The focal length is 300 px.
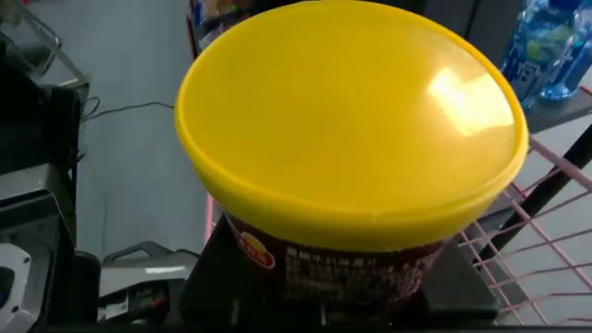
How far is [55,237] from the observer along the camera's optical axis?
1.346ft

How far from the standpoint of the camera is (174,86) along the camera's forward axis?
1677 millimetres

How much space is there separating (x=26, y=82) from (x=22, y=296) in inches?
13.34

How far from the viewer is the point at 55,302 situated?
0.375 m

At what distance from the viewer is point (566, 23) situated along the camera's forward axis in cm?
45.0

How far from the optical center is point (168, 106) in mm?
1602

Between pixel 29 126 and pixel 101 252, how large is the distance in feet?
2.816

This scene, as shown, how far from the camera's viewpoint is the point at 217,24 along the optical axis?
890 millimetres

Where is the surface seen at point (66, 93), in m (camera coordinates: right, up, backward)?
(-0.419, 0.131, -0.556)

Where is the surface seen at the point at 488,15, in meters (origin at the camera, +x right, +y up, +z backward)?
(0.193, 0.150, -0.303)

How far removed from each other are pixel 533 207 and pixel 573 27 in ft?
0.901

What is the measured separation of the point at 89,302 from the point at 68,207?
144 millimetres

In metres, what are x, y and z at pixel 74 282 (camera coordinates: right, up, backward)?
(-0.312, -0.166, -0.430)

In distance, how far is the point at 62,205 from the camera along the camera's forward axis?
0.443 metres

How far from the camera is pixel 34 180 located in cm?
42.9

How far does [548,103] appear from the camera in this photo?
567mm
